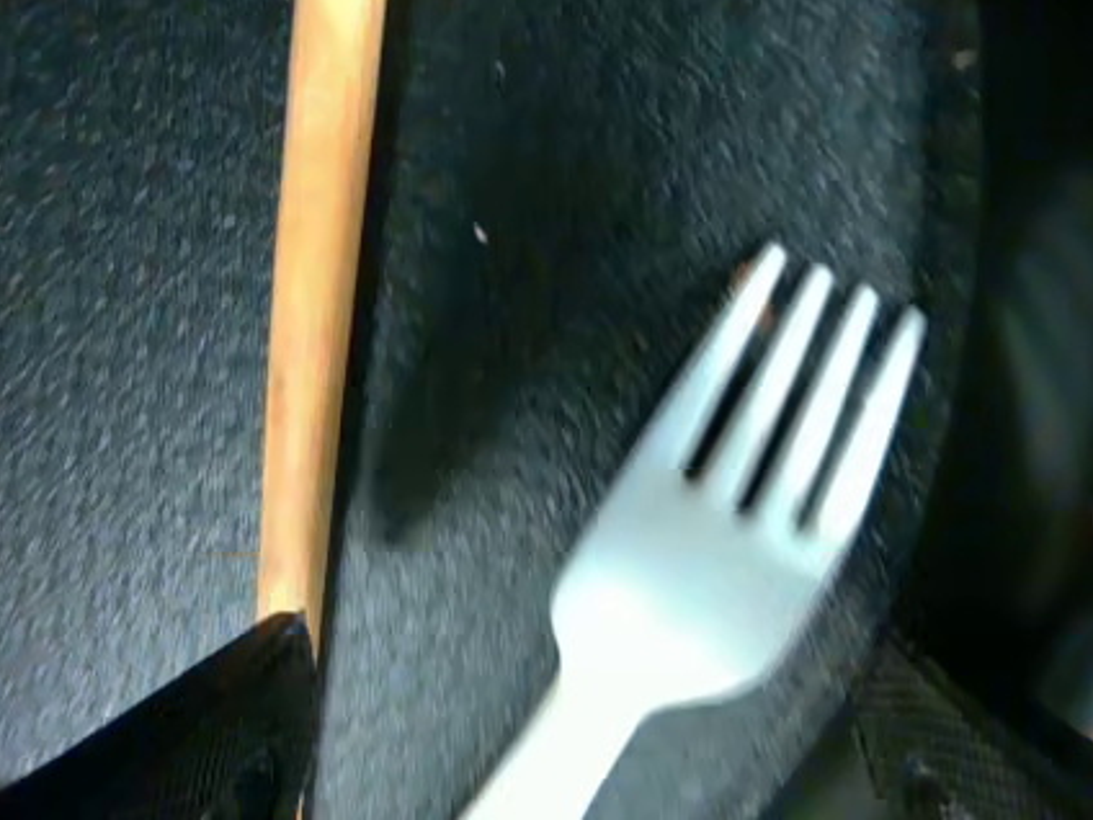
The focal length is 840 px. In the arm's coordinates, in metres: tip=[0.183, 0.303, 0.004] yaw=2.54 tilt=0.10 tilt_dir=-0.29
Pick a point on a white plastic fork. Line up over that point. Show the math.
White plastic fork: pixel (738, 473)
Spot straight below the gripper: (591, 645)
Gap right in the image ≈ 0.016 m
Gap up in the image ≈ 0.022 m
Image right, in the arm's axes = (cos(yaw), sin(yaw)) = (cos(2.54), sin(2.54)) = (-0.824, 0.566)
Image up, in the arm's axes = (-sin(yaw), cos(yaw)) = (-0.566, -0.824)
Move = gap right · image right + gap up · image up = 0.016 · (-0.824, 0.566) + 0.022 · (-0.566, -0.824) = (-0.026, -0.009) m
Target = tip + move = (0.183, 0.303) + (-0.026, -0.009) = (0.157, 0.294) m
Length of the move = √((-0.026)² + (-0.009)²) = 0.028 m
Lined up before the move (within 0.02 m)? 0.028 ≥ 0.02, so no
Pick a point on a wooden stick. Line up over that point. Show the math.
Wooden stick: pixel (323, 253)
Spot straight below the gripper: (591, 645)
Gap right in the image ≈ -0.028 m
Gap up in the image ≈ 0.045 m
Image right, in the arm's axes = (cos(yaw), sin(yaw)) = (cos(2.54), sin(2.54)) = (-0.824, 0.566)
Image up, in the arm's axes = (-sin(yaw), cos(yaw)) = (-0.566, -0.824)
Move = gap right · image right + gap up · image up = -0.028 · (-0.824, 0.566) + 0.045 · (-0.566, -0.824) = (-0.002, -0.053) m
Target = tip + move = (0.183, 0.303) + (-0.002, -0.053) = (0.181, 0.250) m
Length of the move = √((-0.002)² + (-0.053)²) = 0.053 m
Lined up before the move (within 0.02 m)? 0.053 ≥ 0.02, so no
